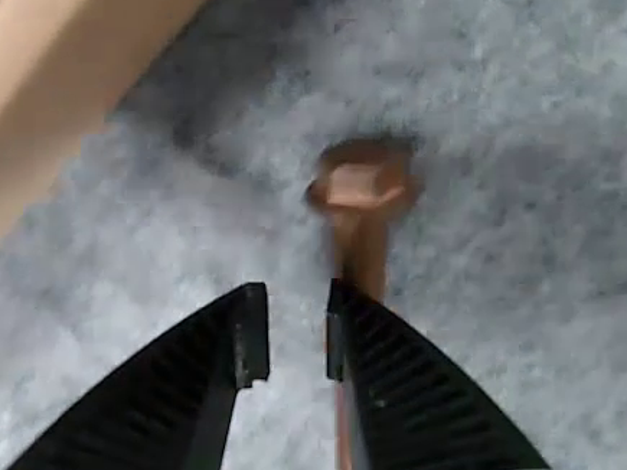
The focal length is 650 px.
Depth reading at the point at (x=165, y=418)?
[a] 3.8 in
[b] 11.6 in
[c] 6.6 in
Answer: a
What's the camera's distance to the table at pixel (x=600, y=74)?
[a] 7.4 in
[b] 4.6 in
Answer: b
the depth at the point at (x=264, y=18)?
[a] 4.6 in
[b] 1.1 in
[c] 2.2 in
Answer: a
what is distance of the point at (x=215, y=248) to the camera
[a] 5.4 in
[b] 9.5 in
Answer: a
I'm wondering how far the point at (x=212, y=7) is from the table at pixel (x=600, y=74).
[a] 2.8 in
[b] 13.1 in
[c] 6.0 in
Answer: a
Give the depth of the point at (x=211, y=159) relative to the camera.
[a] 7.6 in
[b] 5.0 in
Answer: b
